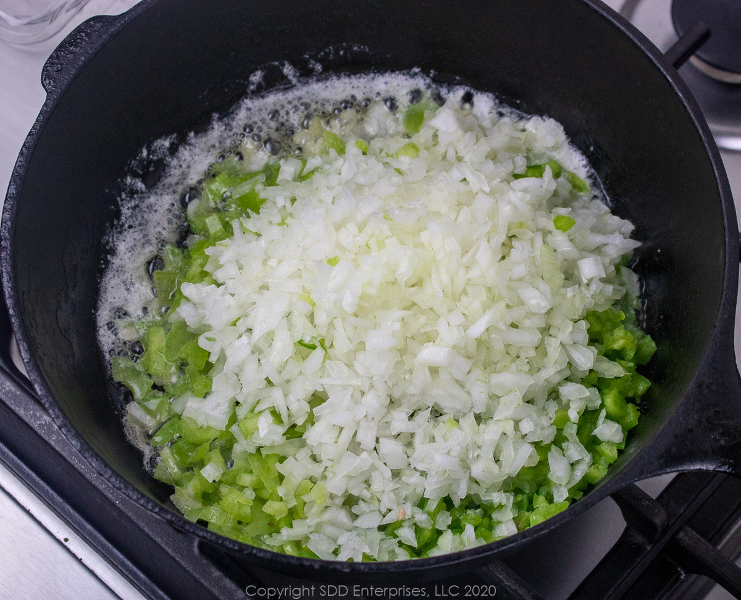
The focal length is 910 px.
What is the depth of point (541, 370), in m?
0.348
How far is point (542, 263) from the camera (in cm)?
36.0
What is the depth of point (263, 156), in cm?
41.2
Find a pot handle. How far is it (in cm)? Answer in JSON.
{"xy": [78, 50], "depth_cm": 34.3}
